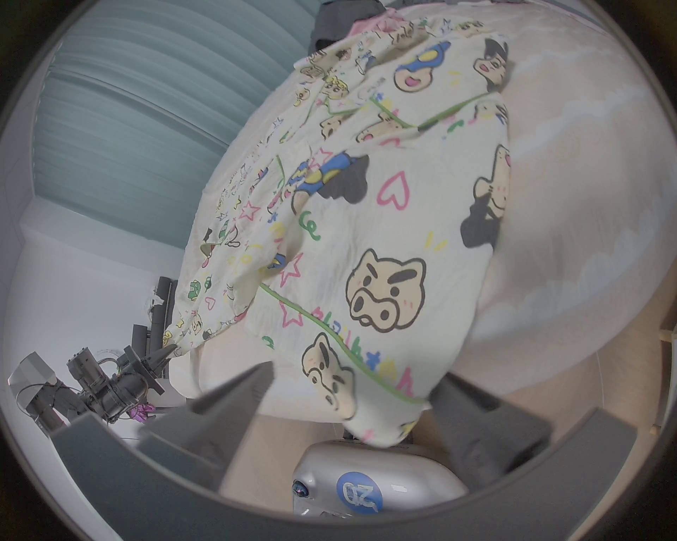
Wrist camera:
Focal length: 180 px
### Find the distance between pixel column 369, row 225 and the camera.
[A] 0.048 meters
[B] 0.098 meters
B

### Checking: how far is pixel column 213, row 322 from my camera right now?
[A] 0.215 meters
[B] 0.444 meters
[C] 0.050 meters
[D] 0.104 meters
A

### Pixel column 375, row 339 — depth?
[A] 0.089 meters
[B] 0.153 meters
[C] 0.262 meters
A

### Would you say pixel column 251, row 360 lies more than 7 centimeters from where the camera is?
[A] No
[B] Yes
B

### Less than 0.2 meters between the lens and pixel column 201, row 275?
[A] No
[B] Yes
A

